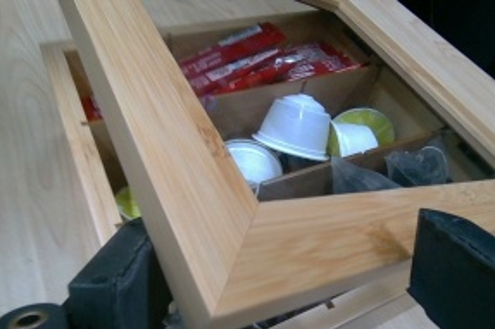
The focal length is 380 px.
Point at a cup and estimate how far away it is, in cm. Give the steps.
Position in the image: (294, 128)
Edge pixels: (266, 116), (328, 132)
Apparent size = √((328 - 266)² + (132 - 116)²) = 64 px
True size ≈ 4.0 cm
Depth = focal length × true size / apparent size = 380 × 4.0 / 64 = 23.8 cm
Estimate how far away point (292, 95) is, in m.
0.240
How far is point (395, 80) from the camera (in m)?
0.267
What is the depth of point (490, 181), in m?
0.188
